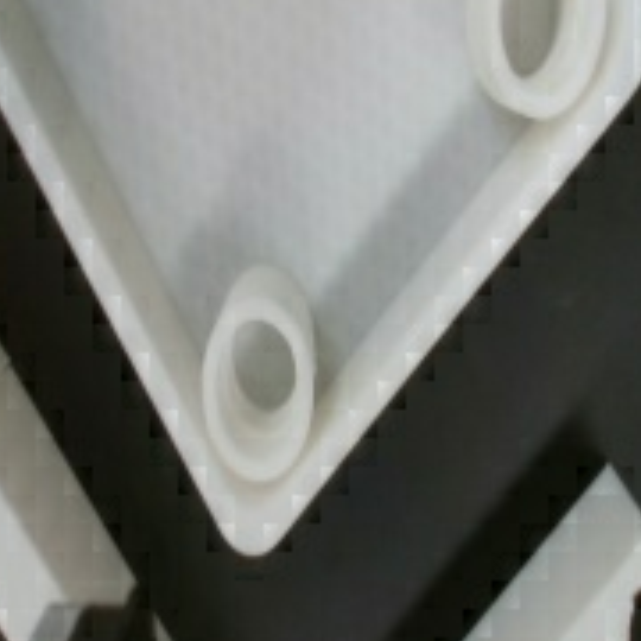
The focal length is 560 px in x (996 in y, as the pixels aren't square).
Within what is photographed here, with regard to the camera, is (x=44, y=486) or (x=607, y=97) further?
(x=44, y=486)

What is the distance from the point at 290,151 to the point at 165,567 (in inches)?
3.83

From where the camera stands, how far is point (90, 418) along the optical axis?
7.86 inches

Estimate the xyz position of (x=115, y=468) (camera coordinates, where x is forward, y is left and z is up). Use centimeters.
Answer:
(20.3, 7.2, -2.9)

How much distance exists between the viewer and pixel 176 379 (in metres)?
0.174

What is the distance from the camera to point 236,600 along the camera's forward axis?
0.210m

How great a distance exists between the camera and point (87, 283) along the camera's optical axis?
0.193 meters

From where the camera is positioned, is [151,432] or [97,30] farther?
[151,432]

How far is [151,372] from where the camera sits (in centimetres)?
16.9

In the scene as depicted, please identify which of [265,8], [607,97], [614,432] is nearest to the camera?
[607,97]

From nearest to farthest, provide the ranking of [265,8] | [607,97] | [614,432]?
[607,97], [265,8], [614,432]

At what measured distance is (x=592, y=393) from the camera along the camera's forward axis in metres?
0.198

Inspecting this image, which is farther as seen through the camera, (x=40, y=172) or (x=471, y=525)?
(x=471, y=525)

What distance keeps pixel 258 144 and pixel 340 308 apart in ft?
0.133

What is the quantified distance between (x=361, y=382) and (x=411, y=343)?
0.018m

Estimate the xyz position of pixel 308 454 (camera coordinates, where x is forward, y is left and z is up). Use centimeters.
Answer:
(17.2, 0.4, -2.3)

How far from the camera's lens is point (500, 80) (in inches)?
6.07

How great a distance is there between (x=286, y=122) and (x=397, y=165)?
0.037 metres

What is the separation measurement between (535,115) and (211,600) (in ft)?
0.479

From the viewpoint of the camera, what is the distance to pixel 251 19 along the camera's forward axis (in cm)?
17.8

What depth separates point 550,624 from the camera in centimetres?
18.7

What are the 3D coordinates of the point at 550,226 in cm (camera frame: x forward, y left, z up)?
(18.9, -7.9, 1.8)

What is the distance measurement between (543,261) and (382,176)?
0.192ft
